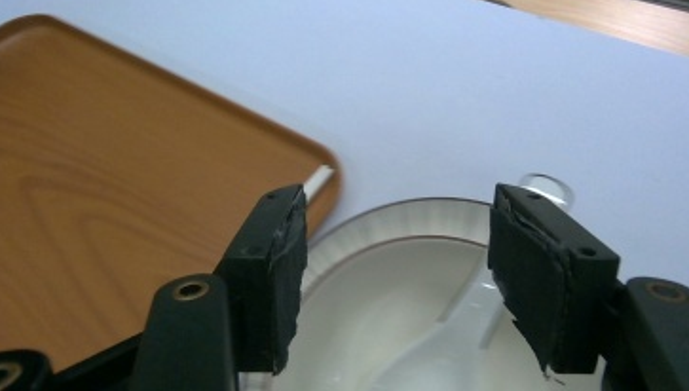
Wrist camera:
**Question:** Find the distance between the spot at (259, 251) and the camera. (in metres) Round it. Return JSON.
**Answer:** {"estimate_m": 0.08}

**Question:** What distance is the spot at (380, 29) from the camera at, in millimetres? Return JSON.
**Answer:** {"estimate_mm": 358}

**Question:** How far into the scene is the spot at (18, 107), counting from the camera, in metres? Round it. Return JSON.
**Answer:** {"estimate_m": 0.34}

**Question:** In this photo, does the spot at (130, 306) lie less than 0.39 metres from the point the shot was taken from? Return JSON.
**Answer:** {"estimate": true}

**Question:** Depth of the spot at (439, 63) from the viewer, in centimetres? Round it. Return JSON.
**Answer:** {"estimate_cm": 33}

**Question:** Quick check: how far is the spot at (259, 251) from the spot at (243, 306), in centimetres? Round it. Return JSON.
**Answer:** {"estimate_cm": 1}

